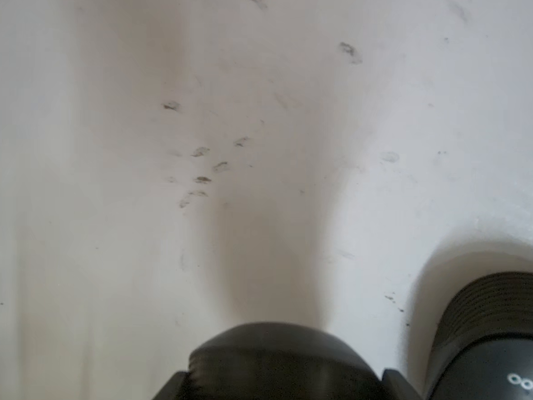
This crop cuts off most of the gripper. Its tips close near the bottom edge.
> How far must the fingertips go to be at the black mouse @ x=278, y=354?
2.5 cm away.
